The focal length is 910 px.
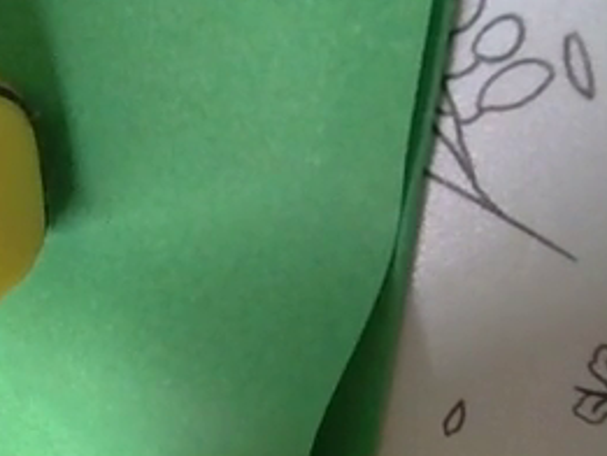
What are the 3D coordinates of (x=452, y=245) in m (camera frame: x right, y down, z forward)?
(0.010, 0.001, 0.065)

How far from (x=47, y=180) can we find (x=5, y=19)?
0.014 meters

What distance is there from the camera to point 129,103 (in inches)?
2.88

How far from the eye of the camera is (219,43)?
0.220ft

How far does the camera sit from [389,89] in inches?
2.44

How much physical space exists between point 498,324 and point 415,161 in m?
0.013

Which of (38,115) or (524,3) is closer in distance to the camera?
(524,3)

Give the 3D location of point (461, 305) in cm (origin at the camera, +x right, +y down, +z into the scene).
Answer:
(1.1, 0.6, 6.6)

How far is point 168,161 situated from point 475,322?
27mm

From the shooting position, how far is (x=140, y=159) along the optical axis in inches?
2.93

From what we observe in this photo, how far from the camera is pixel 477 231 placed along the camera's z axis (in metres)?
0.063

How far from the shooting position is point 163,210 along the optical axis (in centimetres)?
7.5

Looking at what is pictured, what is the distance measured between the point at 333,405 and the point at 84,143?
3.1cm

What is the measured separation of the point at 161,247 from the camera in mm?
77

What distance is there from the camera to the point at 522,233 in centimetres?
6.2

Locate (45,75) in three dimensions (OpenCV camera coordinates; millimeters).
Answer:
(-22, -13, 77)

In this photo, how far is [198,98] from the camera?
2.74 inches
